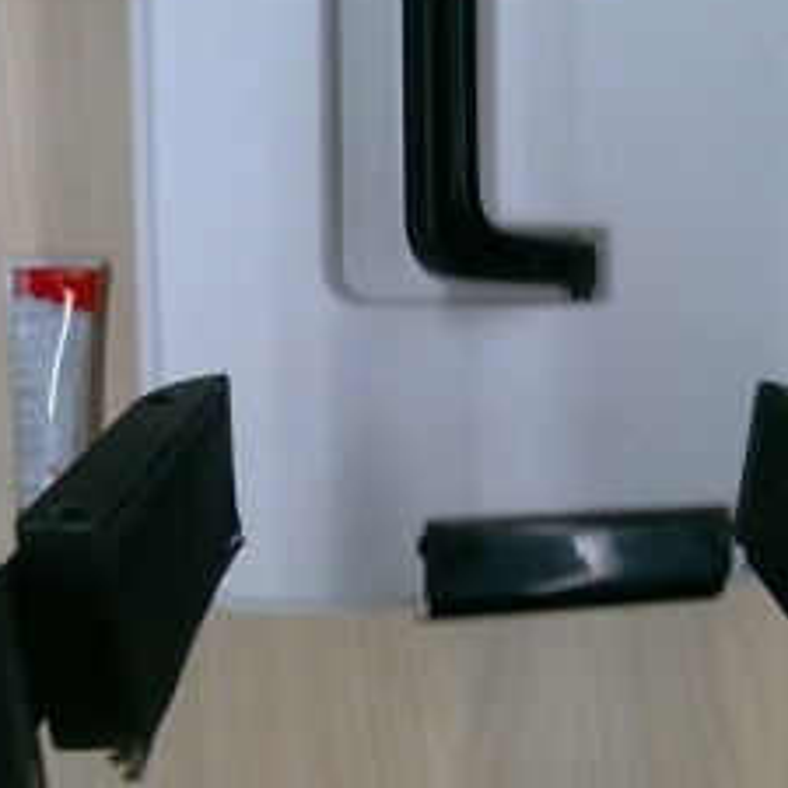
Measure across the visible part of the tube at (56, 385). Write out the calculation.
Actual size ≈ 2.7 cm
Edge pixels: (12, 385), (89, 385)
Size in the image = 89 − 12 = 77 px
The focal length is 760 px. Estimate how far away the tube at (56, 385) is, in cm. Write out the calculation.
Depth = focal length × actual size / size in the image = 760 × 2.7 / 77 = 26.6 cm
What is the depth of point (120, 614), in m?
0.068
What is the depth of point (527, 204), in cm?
15.6
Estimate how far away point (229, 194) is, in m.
0.146
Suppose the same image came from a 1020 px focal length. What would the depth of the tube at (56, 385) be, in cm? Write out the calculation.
Depth = focal length × actual size / size in the image = 1020 × 2.7 / 77 = 35.8 cm
